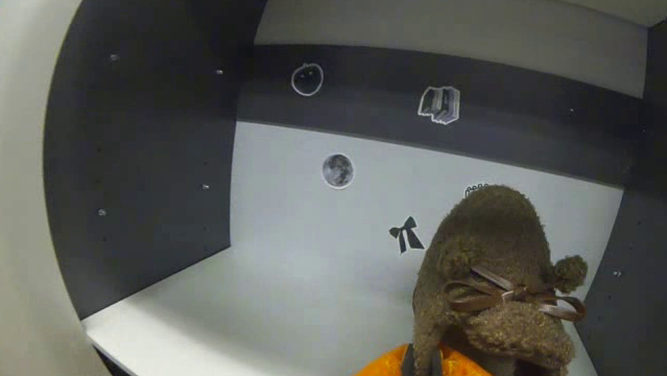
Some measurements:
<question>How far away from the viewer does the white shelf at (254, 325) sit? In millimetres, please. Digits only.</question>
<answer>319</answer>
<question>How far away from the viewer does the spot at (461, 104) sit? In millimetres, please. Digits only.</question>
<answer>332</answer>
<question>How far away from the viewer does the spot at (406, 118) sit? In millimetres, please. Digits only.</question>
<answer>359</answer>
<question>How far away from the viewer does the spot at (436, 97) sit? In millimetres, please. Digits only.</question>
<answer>341</answer>
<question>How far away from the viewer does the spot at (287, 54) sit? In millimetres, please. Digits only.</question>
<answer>396</answer>
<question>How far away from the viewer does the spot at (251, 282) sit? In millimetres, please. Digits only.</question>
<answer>408</answer>
